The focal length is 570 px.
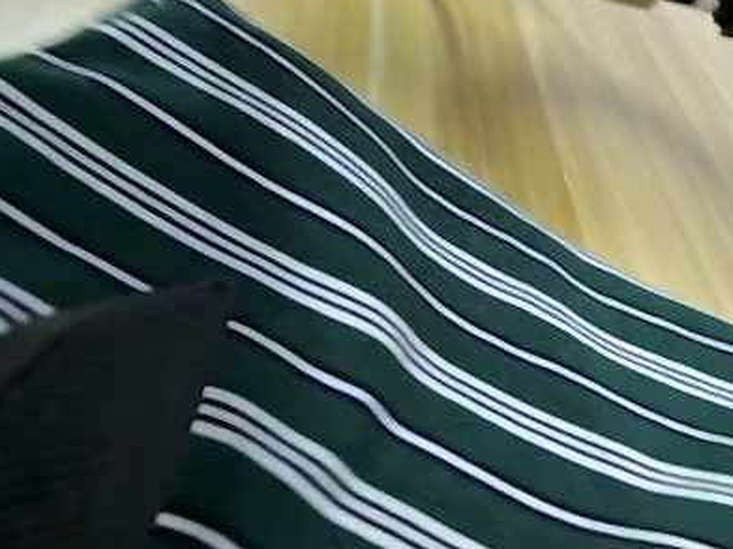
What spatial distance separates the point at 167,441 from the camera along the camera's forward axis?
0.08 metres

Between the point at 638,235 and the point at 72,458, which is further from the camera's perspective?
the point at 638,235

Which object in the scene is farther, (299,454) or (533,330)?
(533,330)

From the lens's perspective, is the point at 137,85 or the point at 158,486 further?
the point at 137,85

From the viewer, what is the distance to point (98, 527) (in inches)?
2.64

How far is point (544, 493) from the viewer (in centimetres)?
16.6

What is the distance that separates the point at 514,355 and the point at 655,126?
23.5 cm

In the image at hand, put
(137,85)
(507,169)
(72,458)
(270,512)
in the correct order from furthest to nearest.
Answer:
(507,169), (137,85), (270,512), (72,458)

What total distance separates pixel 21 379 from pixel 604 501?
16.3 cm

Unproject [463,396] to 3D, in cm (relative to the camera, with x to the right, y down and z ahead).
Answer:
(3.1, 3.8, 17.7)

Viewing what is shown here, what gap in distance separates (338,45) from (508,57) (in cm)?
11.4

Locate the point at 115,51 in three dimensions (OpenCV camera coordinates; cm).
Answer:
(-7.9, -7.2, 19.5)

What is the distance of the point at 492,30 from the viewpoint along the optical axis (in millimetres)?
336

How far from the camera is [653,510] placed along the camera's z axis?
17.0 centimetres

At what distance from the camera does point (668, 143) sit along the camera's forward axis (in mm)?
333

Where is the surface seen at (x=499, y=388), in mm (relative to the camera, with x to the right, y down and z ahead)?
(43, 37, 182)

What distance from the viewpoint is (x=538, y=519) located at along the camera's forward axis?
16.0cm

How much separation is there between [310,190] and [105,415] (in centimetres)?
12.9

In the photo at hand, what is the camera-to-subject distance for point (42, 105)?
0.17m

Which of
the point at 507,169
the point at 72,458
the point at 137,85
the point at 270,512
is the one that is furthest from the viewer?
the point at 507,169

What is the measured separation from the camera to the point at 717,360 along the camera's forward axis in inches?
8.51

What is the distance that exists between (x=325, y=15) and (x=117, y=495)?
0.26 meters

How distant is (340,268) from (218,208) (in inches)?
1.55
